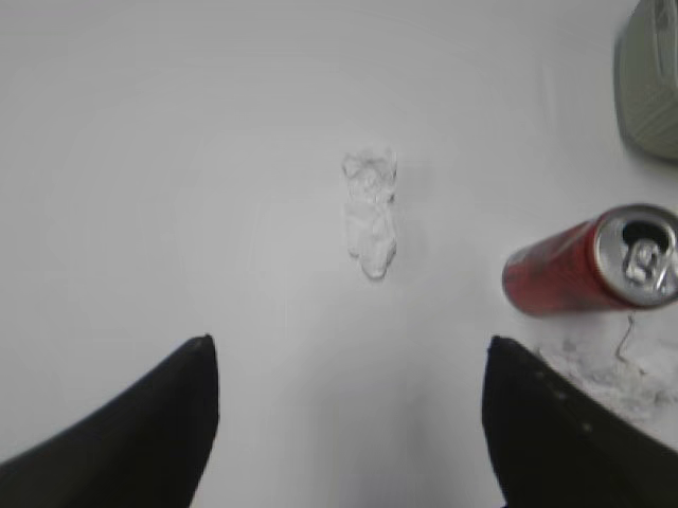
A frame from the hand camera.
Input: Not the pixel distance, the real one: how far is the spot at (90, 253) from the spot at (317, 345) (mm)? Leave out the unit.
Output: 188
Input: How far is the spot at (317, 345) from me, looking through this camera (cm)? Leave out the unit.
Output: 38.7
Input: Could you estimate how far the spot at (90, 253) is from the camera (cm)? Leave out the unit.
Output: 40.2
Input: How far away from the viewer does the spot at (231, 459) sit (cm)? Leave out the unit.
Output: 37.0
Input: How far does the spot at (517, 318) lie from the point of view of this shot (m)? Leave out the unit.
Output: 0.392
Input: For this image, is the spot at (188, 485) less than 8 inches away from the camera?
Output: Yes
